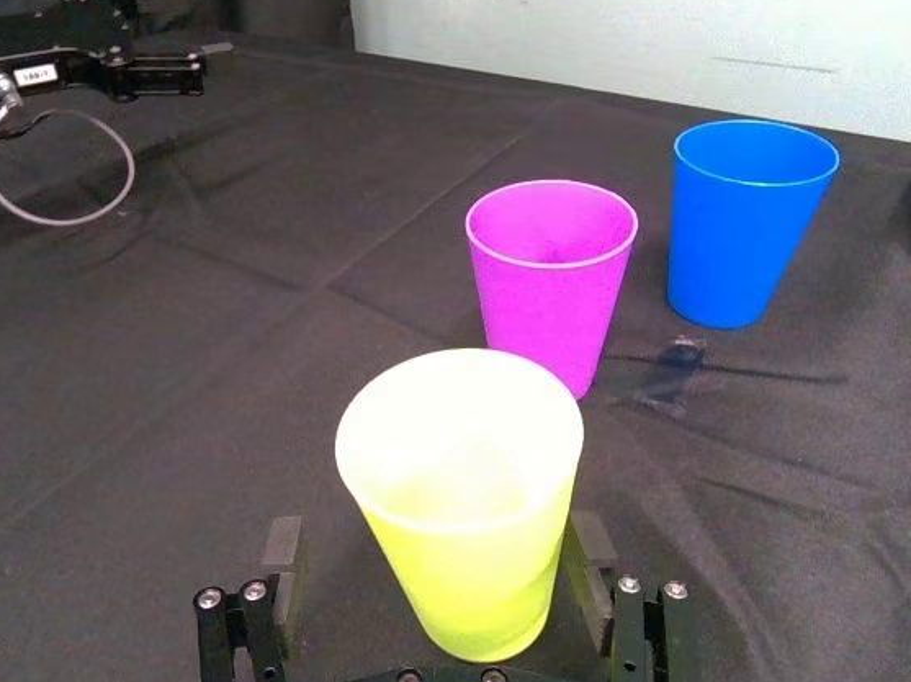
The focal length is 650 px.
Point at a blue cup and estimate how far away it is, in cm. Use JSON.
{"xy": [753, 229], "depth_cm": 26.4}
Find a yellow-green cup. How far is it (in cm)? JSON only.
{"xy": [455, 532], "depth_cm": 13.7}
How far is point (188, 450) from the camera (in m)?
0.282
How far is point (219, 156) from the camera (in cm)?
52.2
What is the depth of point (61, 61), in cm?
36.9
